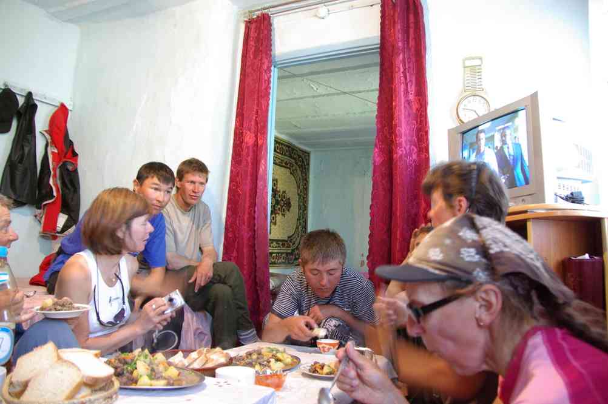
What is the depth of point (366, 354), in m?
1.544
